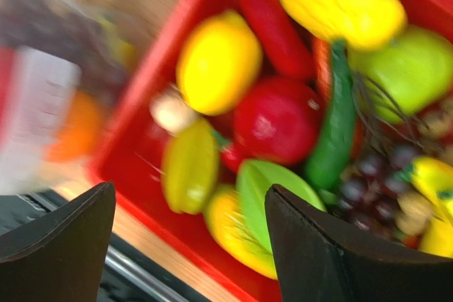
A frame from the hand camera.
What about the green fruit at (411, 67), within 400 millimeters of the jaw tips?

Yes.

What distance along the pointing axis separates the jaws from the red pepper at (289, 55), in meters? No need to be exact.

0.16 meters.

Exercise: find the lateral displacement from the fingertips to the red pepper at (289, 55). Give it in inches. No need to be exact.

3 inches to the right.

